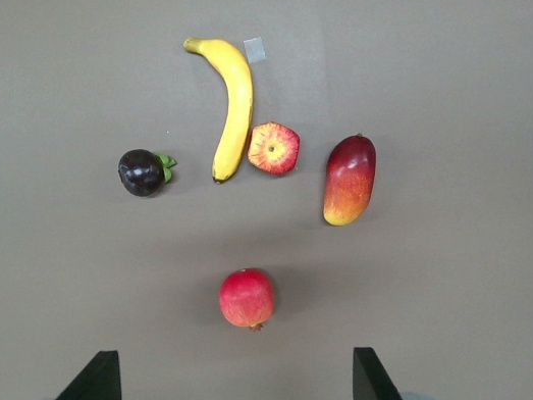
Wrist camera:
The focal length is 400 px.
[INFO] gripper lateral delta to the banana: Left 0.039 metres.
[INFO] the banana vertical alignment error from the gripper axis, hand camera: Up 0.222 metres.
[INFO] measured depth of the banana: 0.500 metres.
